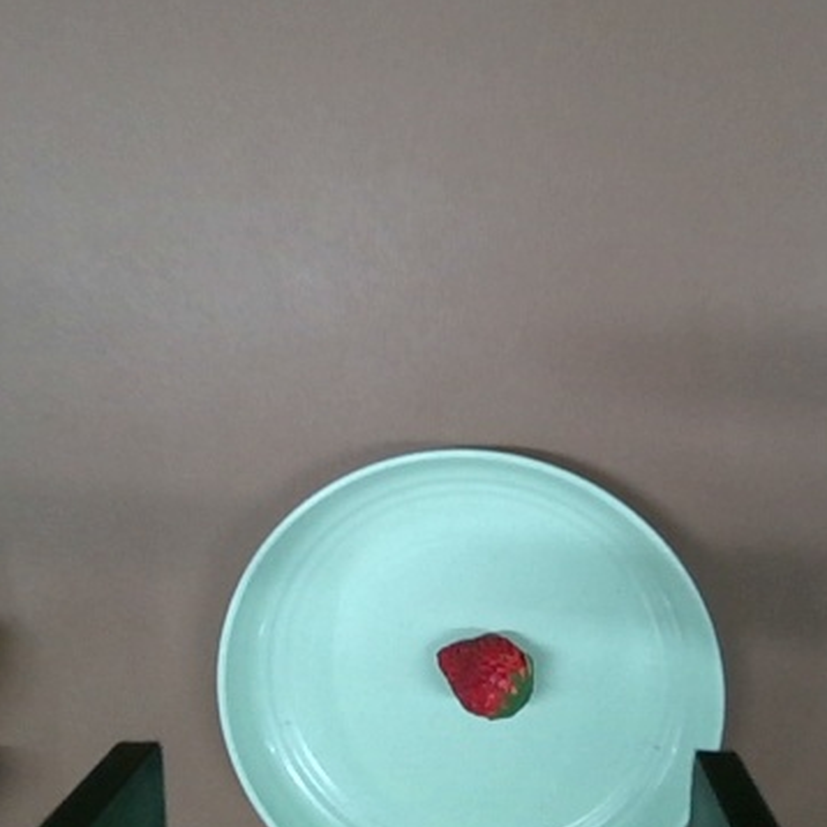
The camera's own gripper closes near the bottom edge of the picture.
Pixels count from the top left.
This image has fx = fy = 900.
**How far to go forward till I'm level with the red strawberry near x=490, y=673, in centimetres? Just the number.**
17.5

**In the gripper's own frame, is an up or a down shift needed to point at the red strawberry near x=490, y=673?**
down

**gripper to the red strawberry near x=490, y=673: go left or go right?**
right

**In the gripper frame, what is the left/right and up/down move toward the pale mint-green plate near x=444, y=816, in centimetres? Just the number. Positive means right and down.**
-0.7, 10.6

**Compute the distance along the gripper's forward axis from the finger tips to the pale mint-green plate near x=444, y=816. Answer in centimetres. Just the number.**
20.5

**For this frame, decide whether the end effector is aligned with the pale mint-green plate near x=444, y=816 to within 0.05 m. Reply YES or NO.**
NO

